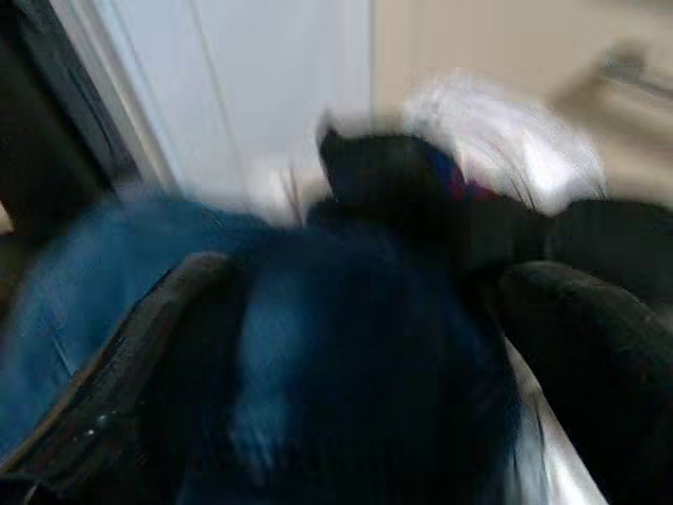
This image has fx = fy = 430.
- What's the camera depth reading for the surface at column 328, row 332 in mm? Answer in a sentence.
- The picture puts the surface at column 328, row 332 at a depth of 105 mm.
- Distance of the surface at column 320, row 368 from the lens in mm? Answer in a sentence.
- The range from the camera to the surface at column 320, row 368 is 101 mm.
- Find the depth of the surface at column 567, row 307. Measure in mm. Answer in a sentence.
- Seen from the camera, the surface at column 567, row 307 lies at a depth of 76 mm.
